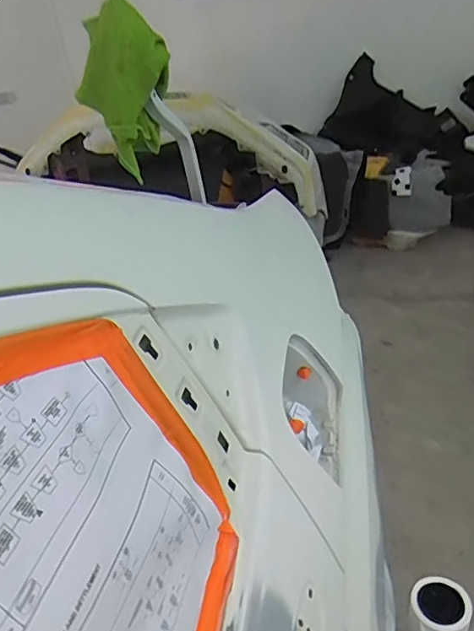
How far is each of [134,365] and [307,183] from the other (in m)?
2.518

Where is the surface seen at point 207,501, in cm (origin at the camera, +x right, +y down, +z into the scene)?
(-2.4, 14.8, 41.2)

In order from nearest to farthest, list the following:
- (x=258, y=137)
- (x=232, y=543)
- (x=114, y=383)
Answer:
1. (x=114, y=383)
2. (x=232, y=543)
3. (x=258, y=137)

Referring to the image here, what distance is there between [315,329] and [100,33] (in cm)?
59.7

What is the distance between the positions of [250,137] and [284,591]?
255.8cm

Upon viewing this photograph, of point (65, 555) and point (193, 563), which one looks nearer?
point (65, 555)

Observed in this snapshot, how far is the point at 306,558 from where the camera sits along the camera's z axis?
18.90 inches

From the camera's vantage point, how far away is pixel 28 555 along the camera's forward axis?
0.831 feet

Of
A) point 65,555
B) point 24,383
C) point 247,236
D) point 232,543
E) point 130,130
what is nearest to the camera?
point 65,555

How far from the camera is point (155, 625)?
0.318 m

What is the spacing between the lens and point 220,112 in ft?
8.885

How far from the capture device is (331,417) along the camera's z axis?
751 mm

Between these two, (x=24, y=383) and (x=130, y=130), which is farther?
(x=130, y=130)

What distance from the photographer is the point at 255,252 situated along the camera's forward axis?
3.329ft

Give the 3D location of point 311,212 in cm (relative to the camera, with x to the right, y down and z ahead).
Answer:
(40.1, -55.2, 285.3)

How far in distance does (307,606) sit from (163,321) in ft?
0.921

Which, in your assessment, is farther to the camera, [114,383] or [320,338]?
[320,338]

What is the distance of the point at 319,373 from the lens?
2.465 ft

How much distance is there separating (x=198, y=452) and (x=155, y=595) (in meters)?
0.118

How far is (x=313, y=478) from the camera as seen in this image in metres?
0.550

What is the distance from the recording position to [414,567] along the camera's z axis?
1557 millimetres

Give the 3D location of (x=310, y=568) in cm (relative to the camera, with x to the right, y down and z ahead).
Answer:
(6.9, 23.8, 47.7)

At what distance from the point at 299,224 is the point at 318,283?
6.11 inches
